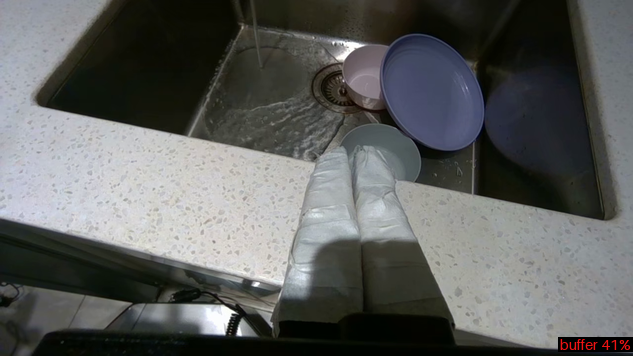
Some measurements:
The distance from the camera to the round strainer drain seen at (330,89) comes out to 58.5 centimeters.
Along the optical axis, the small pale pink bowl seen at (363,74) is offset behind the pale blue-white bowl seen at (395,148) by 9.4 centimeters.
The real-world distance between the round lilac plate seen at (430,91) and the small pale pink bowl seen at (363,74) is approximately 13.4 centimeters.
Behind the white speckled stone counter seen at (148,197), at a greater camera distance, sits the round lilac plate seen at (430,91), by 26.7 centimeters.
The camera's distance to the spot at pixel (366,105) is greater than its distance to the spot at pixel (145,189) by 29.5 centimeters.
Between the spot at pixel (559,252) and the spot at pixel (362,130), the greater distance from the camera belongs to the spot at pixel (362,130).
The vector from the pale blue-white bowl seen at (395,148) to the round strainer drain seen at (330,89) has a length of 17.7 centimeters.
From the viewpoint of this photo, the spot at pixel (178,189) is 25.0 centimeters away.
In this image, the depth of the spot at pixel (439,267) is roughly 22.0 centimeters.
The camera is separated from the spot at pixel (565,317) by 20.1 centimeters.
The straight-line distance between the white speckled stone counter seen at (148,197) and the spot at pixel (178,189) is 2.4 centimeters.
